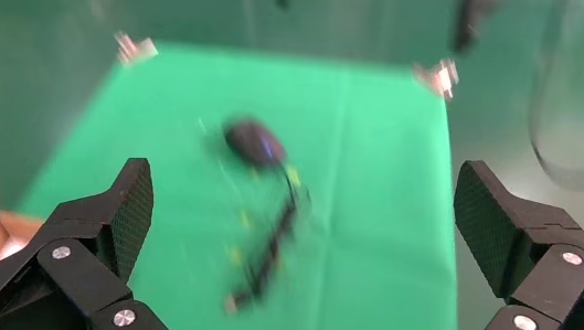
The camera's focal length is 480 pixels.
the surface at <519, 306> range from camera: 9.2 cm
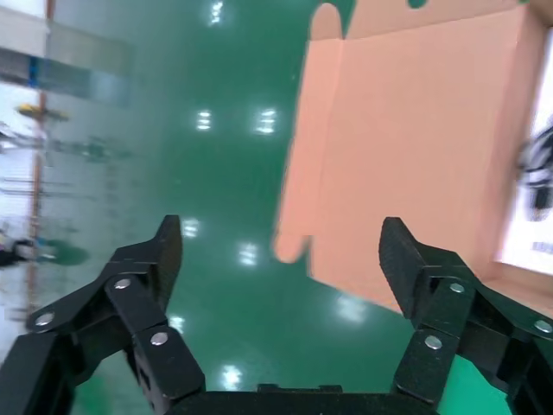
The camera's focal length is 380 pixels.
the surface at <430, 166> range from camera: 31.9 cm
